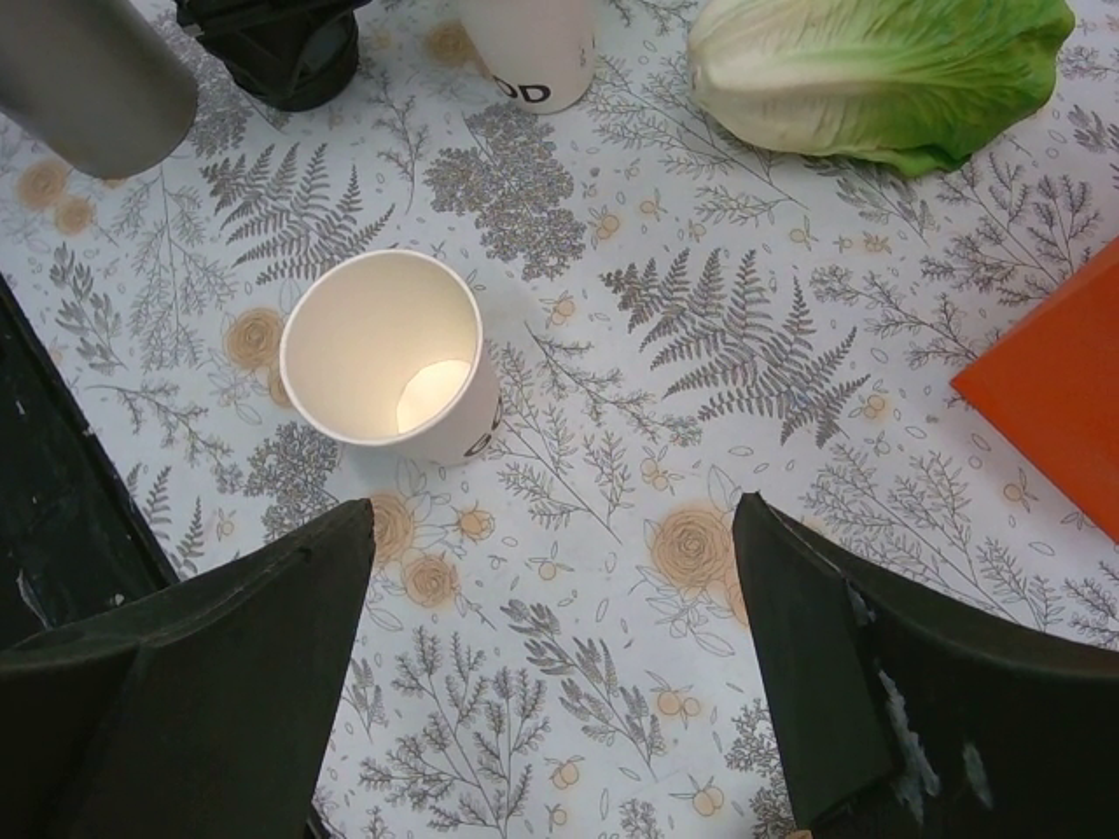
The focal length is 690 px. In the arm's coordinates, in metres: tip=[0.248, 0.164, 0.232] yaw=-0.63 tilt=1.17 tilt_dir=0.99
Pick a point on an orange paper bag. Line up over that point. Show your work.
Orange paper bag: pixel (1042, 385)
Spot straight below the gripper: (611, 584)
Error right in the picture: about 0.195 m
Error up in the picture: about 0.079 m
Picture right, in the arm's axes = (cos(yaw), sin(yaw)) = (cos(-0.63), sin(-0.63)) = (0.808, -0.589)
Picture up, in the arm's axes = (-sin(yaw), cos(yaw)) = (0.589, 0.808)
Move = error right * picture right + error up * picture up = 0.195 * (0.808, -0.589) + 0.079 * (0.589, 0.808) = (0.204, -0.051) m
Target = tip + move = (0.248, 0.164) + (0.204, -0.051) = (0.452, 0.113) m
Distance to move = sqrt(0.204^2 + (-0.051)^2) = 0.210 m
Lined up before the move (within 0.02 m)? 0.210 >= 0.02, so no
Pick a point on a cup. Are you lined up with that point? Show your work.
Cup: pixel (534, 44)
Spot straight below the gripper: (611, 584)
Error right in the picture: about -0.032 m
Error up in the picture: about 0.286 m
Picture right, in the arm's axes = (cos(yaw), sin(yaw)) = (cos(-0.63), sin(-0.63)) = (0.808, -0.589)
Picture up, in the arm's axes = (-sin(yaw), cos(yaw)) = (0.589, 0.808)
Move = error right * picture right + error up * picture up = -0.032 * (0.808, -0.589) + 0.286 * (0.589, 0.808) = (0.143, 0.250) m
Target = tip + move = (0.248, 0.164) + (0.143, 0.250) = (0.391, 0.414) m
Distance to move = sqrt(0.143^2 + 0.250^2) = 0.288 m
Lined up (within 0.02 m)? 0.288 >= 0.02, so no
